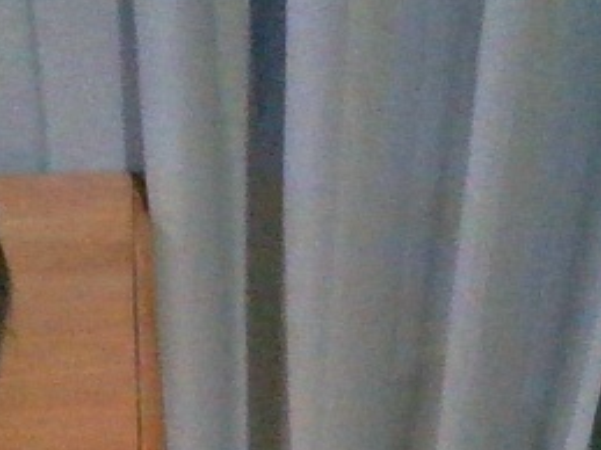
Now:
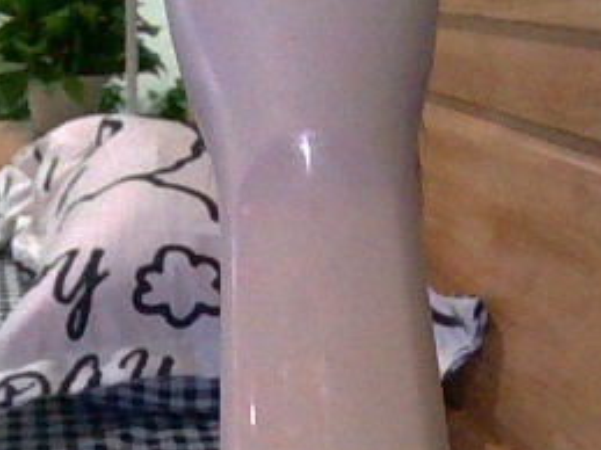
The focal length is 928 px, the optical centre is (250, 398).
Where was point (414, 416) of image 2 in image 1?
moved
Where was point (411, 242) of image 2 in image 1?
moved
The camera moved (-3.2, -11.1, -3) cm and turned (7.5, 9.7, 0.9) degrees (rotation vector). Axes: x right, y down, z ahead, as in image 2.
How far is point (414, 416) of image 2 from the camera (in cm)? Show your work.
In image 1: it moved, so can't triangulate
Estimated depth ≈ 9.3 cm
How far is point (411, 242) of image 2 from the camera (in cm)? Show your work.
In image 1: it moved, so can't triangulate
Estimated depth ≈ 10.5 cm
